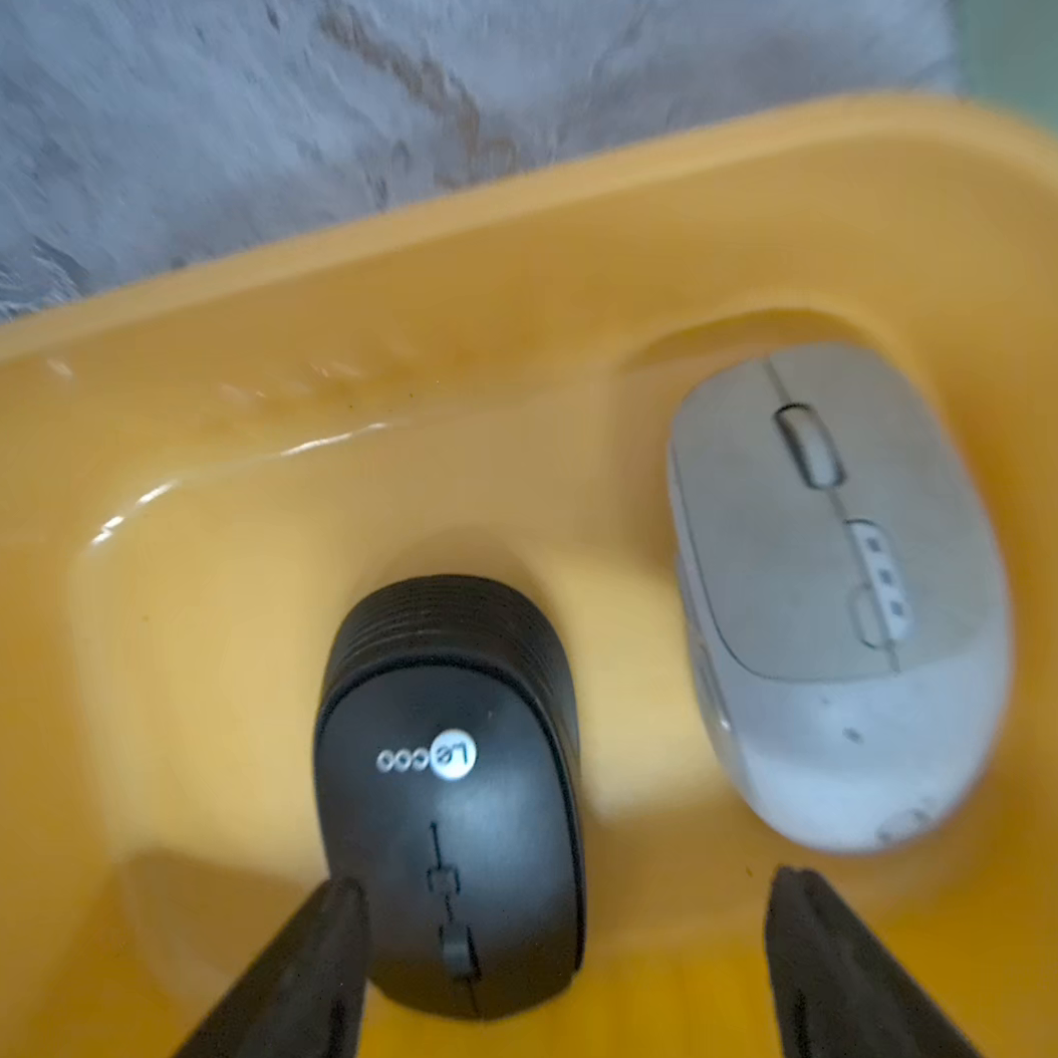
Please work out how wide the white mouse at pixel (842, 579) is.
About 6.0 cm.

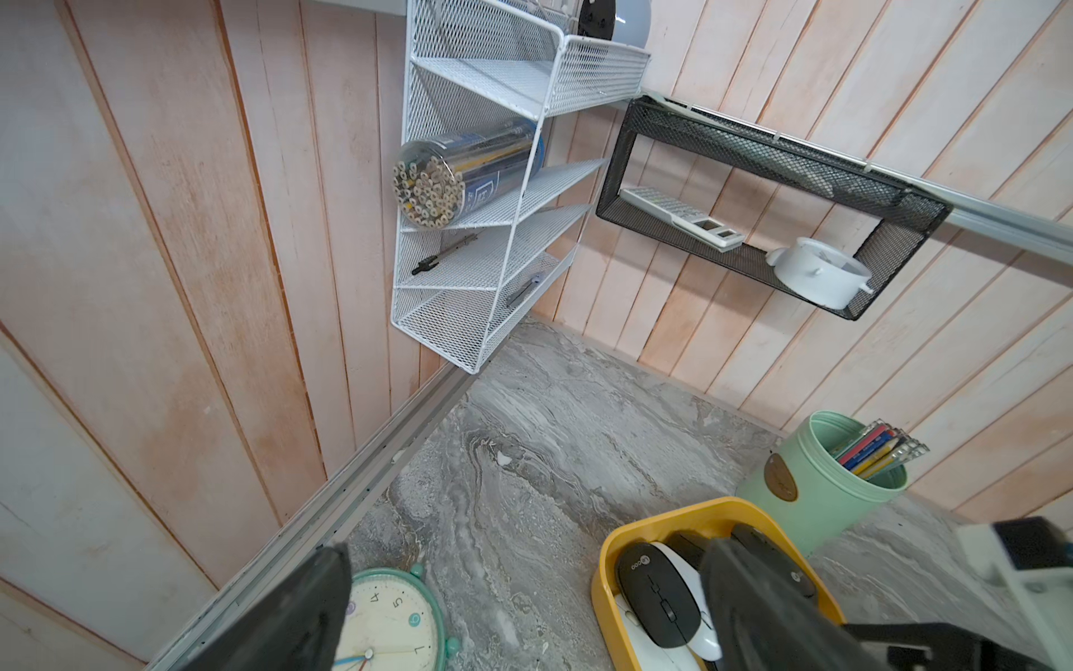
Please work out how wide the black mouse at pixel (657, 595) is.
About 5.5 cm.

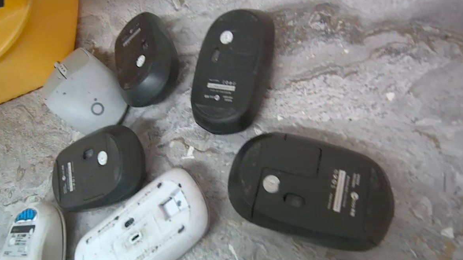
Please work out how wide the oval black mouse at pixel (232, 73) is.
About 5.8 cm.

